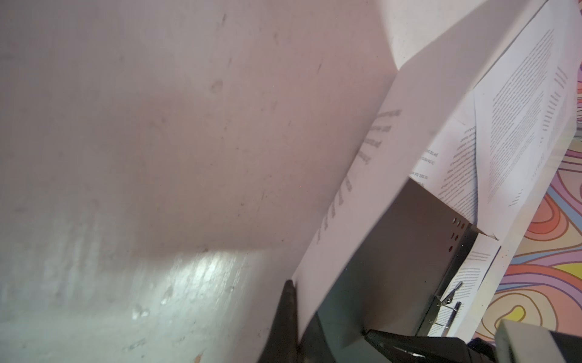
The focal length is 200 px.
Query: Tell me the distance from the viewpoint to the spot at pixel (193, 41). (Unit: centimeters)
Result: Approx. 6.9 cm.
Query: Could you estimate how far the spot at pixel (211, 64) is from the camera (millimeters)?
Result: Approx. 74 mm.
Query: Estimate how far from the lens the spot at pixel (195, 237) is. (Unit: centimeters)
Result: Approx. 8.9 cm.
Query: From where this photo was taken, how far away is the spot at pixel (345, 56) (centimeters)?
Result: Approx. 10.1 cm.
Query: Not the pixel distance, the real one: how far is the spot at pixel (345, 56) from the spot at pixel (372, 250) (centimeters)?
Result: Approx. 13.5 cm.
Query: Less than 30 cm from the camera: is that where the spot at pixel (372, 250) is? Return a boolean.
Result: True
